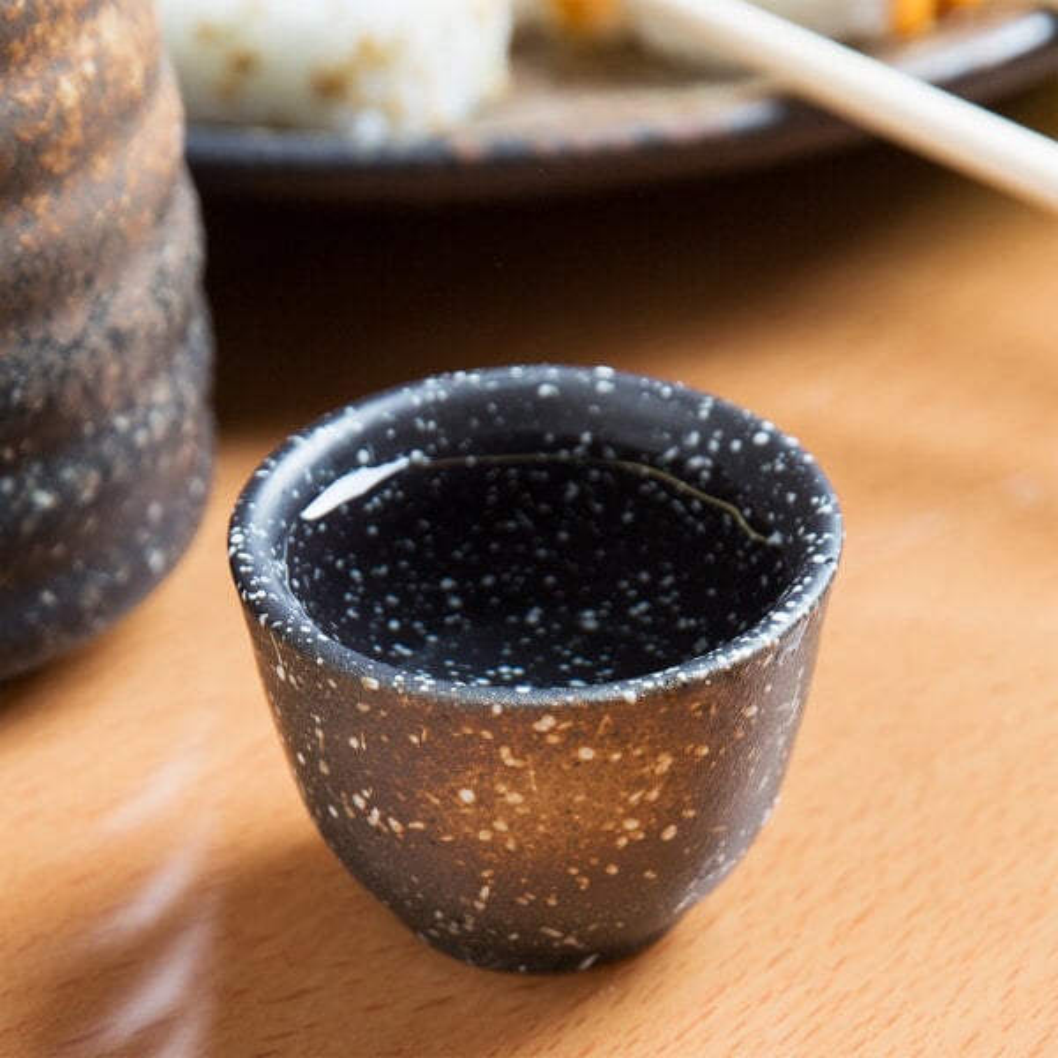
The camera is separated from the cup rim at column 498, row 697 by 241 mm.
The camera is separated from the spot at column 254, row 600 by 251 mm.
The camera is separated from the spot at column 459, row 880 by 256 mm.
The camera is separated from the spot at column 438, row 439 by 283 mm.
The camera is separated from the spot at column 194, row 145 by 339 mm.
